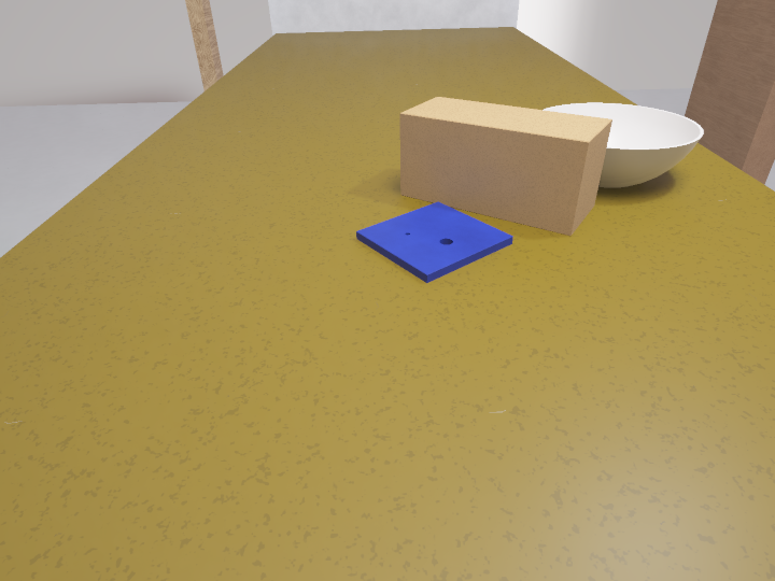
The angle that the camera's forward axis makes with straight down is 56 degrees.
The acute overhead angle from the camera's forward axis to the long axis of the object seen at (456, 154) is 55 degrees.
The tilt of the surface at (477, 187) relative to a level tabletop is 90 degrees.
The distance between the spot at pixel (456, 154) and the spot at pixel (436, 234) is 9.9cm.
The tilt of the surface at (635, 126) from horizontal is 62 degrees.
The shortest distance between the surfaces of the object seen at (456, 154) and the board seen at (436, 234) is 1.0cm.
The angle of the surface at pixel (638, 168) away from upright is 30 degrees.
